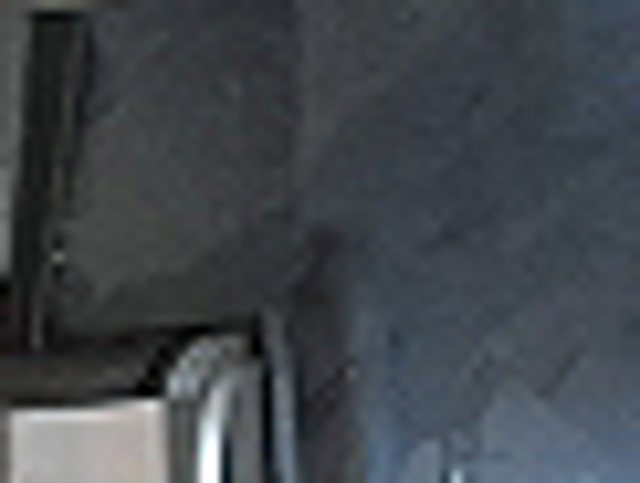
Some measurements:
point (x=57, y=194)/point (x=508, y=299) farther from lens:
point (x=57, y=194)
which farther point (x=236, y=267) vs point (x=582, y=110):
point (x=236, y=267)
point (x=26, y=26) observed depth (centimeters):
60
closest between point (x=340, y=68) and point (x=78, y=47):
point (x=340, y=68)
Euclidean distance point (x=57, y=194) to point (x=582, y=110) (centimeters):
33
